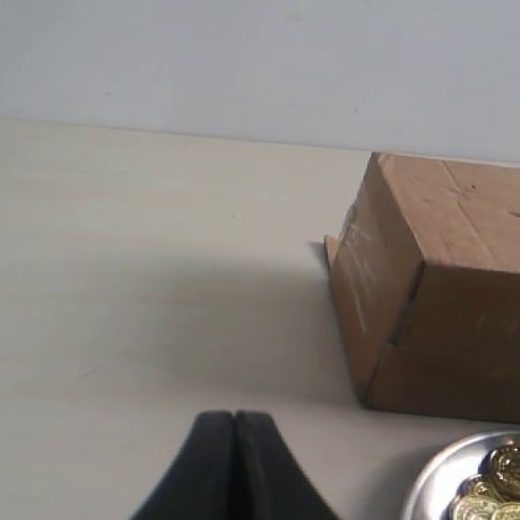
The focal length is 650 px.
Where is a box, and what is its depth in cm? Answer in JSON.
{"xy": [494, 288], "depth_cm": 32.7}
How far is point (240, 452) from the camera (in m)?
0.098
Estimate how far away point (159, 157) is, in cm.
62.4
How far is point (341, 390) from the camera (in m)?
0.390
